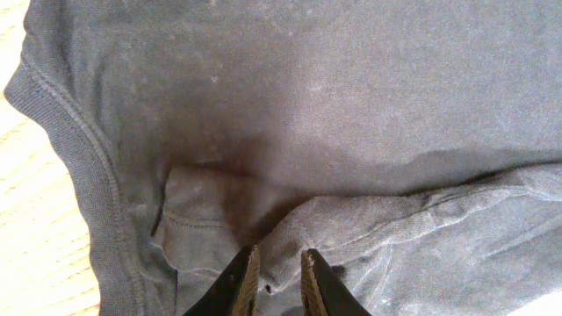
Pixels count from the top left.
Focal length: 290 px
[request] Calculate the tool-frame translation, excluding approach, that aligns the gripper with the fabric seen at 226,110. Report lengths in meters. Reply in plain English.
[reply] The alignment correction needed for the fabric seen at 226,110 in the tool frame is 0.026 m to the left and 0.033 m up.
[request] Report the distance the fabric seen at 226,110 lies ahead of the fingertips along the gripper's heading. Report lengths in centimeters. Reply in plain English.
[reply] Along where the gripper points, the separation between its tips and the fabric seen at 226,110 is 6.2 cm.
